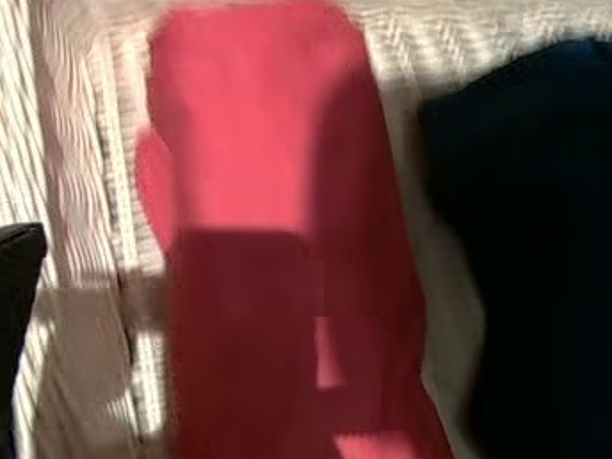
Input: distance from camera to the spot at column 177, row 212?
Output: around 23.5 centimeters
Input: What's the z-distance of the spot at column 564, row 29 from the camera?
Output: around 30.3 centimeters
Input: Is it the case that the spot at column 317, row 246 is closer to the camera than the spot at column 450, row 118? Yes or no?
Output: yes
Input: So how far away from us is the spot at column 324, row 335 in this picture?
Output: around 23.2 centimeters
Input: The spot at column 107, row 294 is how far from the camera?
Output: around 23.5 centimeters
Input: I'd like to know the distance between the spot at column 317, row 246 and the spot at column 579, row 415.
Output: around 10.4 centimeters
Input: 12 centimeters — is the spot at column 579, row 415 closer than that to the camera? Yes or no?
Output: no
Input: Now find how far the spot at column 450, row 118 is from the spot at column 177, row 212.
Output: around 11.5 centimeters
